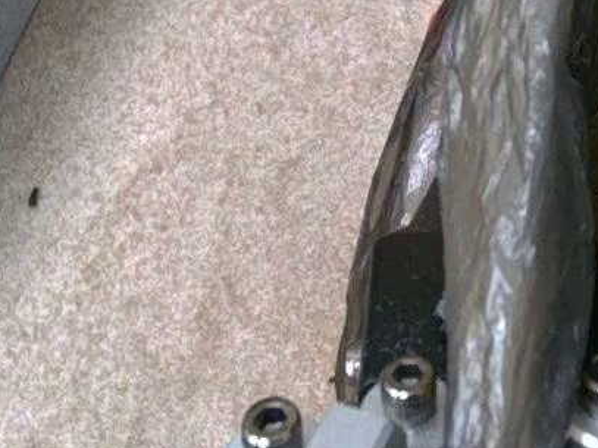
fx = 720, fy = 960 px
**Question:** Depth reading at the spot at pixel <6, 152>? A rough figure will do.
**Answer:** 62 centimeters.

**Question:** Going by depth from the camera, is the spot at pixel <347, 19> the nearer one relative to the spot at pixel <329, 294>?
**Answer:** No.

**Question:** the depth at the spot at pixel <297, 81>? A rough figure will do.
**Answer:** 56 centimeters.

